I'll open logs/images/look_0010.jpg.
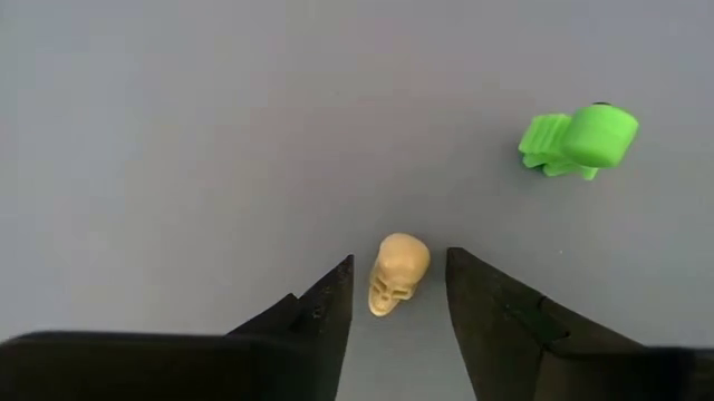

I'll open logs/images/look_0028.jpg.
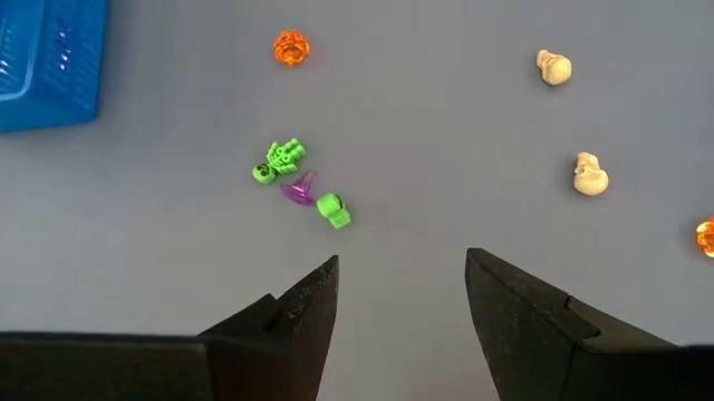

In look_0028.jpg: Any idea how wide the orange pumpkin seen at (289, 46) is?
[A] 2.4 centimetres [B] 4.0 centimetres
A
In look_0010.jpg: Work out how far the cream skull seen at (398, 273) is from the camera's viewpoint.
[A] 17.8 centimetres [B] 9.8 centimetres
B
